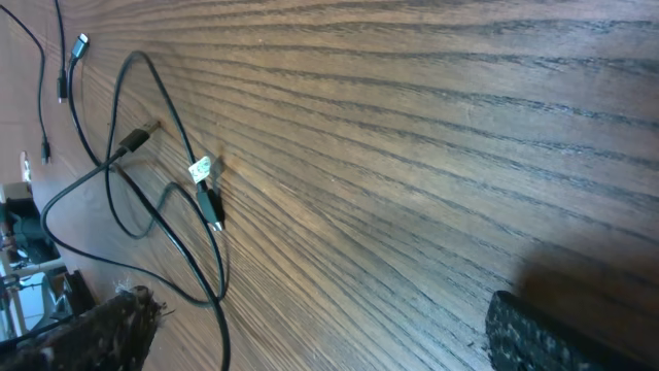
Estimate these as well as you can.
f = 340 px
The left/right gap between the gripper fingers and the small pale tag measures 8 cm left.
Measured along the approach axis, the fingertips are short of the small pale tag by 12 cm.
